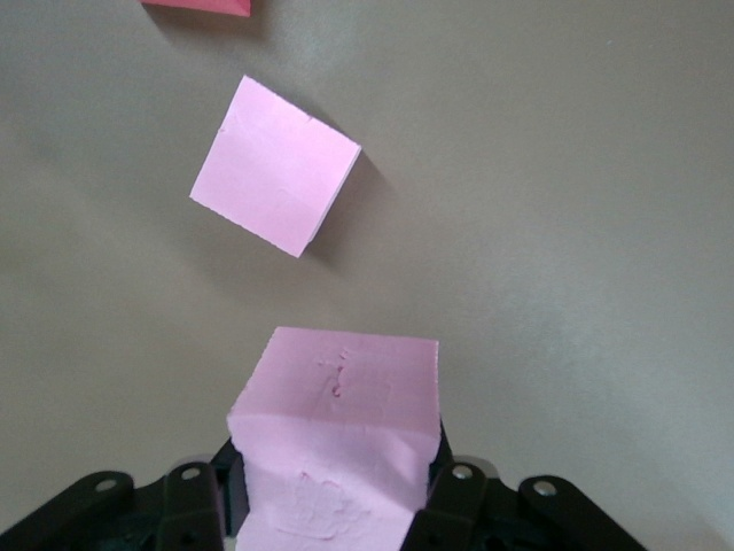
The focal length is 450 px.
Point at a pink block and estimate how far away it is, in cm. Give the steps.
Position in the image: (276, 167)
Endpoints: (217, 136), (332, 201)
Apparent size = √((332 - 217)² + (201 - 136)²) = 132 px
Actual size ≈ 6.0 cm
Distance from the camera = focal length × actual size / apparent size = 450 × 6.0 / 132 = 20.5 cm
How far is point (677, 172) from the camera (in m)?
0.264
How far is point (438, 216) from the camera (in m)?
0.273
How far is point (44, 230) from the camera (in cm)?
27.7
